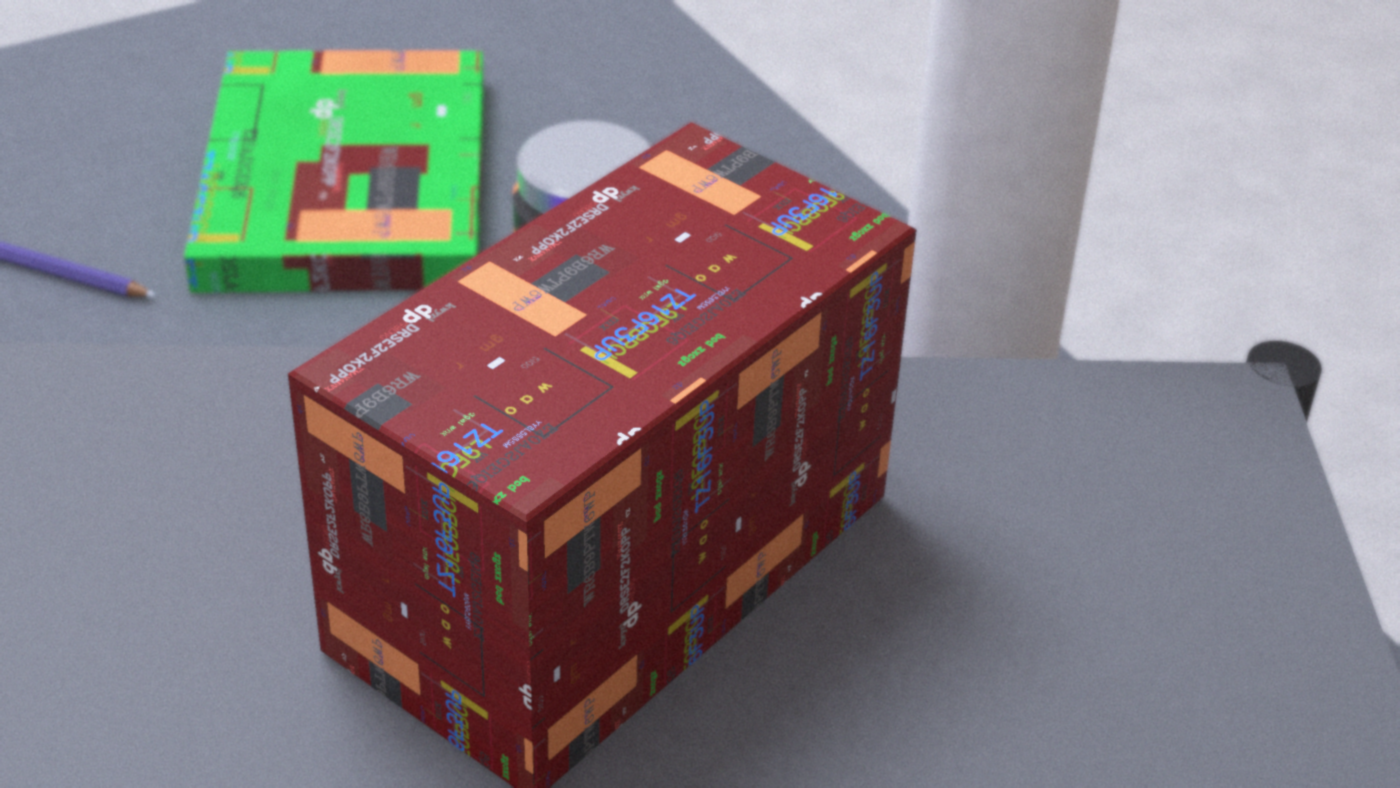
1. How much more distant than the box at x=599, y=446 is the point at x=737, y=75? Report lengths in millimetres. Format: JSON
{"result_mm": 778}
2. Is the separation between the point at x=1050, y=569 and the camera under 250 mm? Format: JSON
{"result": false}
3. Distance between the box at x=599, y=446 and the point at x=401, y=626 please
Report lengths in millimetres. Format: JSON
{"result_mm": 65}
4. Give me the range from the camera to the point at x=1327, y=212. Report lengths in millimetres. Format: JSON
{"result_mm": 2276}
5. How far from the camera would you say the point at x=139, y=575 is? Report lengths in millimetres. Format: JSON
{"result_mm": 463}
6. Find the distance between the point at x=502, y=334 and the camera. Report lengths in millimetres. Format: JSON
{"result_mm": 408}
